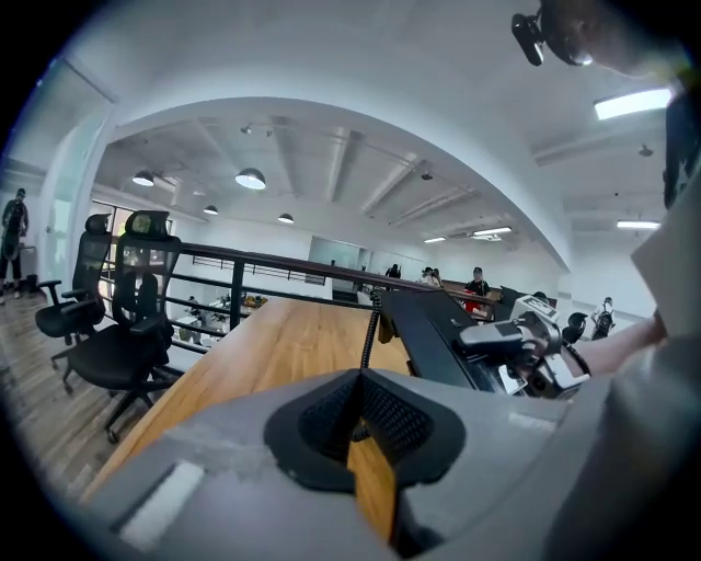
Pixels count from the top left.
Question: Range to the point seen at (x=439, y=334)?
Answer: 0.19 meters

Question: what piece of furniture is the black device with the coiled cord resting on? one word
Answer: table

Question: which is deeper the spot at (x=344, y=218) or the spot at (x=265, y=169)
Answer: the spot at (x=344, y=218)

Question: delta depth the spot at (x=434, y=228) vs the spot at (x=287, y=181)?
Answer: 1.51 meters

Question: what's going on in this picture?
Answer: a gripper is held over a wooden table in a bright, white-walled upstairs room, with black office chairs by a railing and a few people in the background.

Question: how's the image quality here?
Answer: it's brightly lit but a bit soft, with strong fisheye distortion and dark corners.

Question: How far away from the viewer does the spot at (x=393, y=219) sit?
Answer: 6.54 meters

